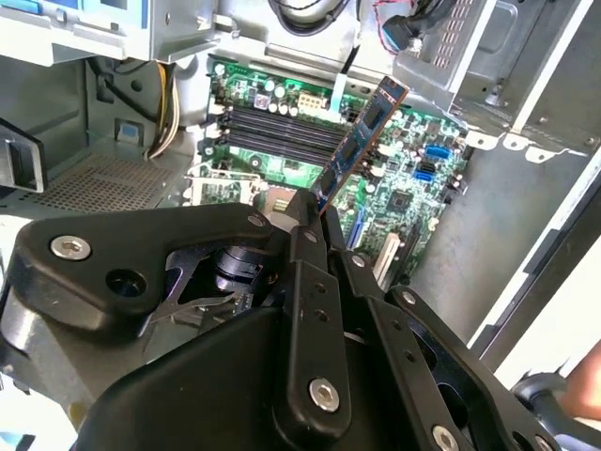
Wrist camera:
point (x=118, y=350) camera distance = 2.7 inches
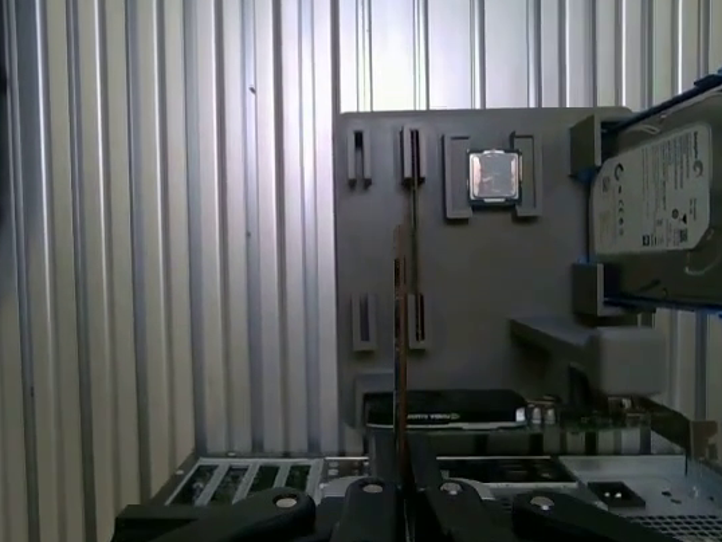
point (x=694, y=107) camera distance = 9.9 inches
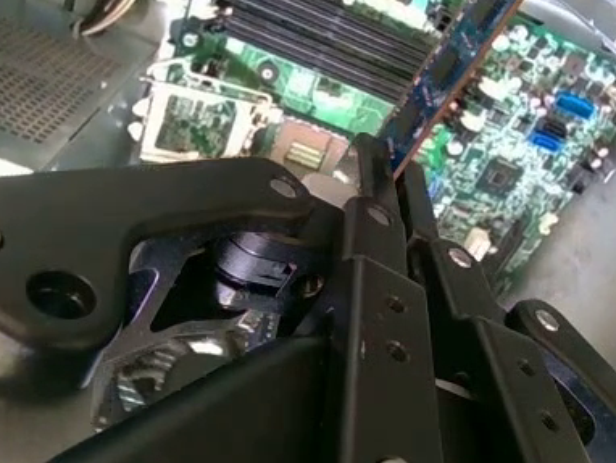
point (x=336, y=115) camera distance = 14.0 inches
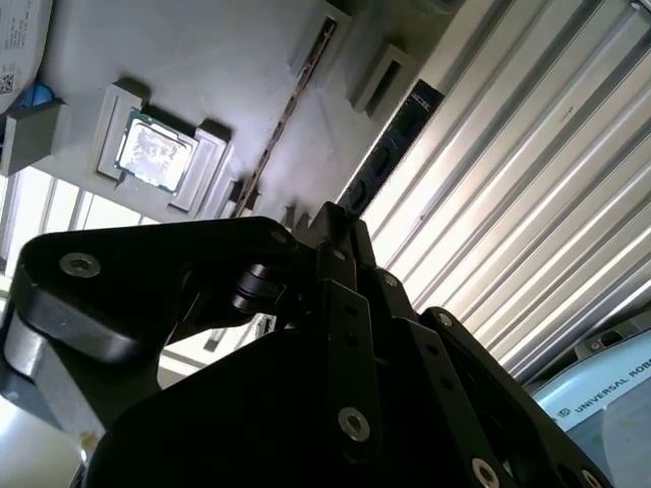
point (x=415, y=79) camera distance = 8.6 inches
